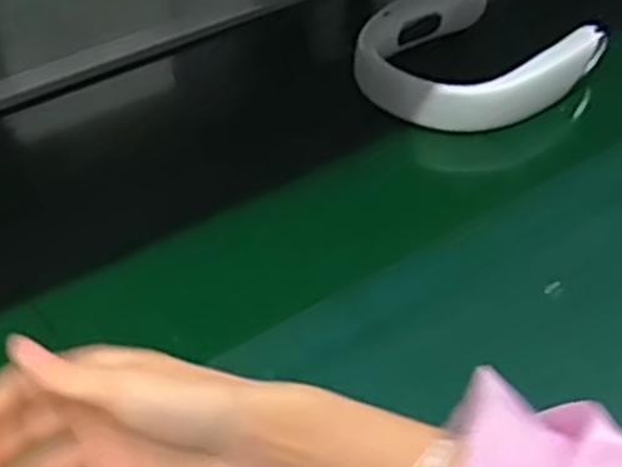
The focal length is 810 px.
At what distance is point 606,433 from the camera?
0.373 meters

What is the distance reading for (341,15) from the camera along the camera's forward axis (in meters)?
1.853

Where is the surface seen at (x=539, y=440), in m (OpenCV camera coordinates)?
(0.097, 0.091, 0.368)

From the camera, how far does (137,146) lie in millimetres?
2297

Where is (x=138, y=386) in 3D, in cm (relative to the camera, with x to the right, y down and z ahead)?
(-6.9, 6.1, 31.4)

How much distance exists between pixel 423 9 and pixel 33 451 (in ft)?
2.151

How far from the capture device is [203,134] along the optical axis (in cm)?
224.0

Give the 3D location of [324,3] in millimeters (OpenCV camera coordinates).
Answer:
(15, -499, 1884)

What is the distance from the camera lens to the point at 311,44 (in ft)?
6.451

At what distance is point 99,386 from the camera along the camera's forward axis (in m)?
0.313

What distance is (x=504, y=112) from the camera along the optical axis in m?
0.788

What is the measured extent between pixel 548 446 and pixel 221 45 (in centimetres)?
182.8

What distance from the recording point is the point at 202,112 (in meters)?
2.208

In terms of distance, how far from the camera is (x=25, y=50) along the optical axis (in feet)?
5.472
